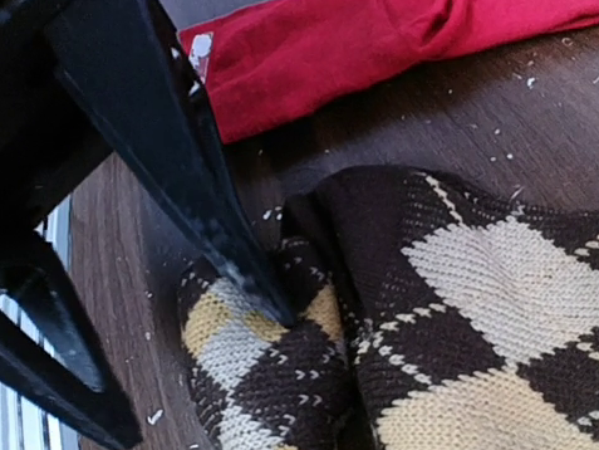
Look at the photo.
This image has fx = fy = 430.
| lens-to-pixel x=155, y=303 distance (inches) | 6 |
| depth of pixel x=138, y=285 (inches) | 6 |
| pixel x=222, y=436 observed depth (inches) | 3 |
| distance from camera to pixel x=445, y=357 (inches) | 3 |
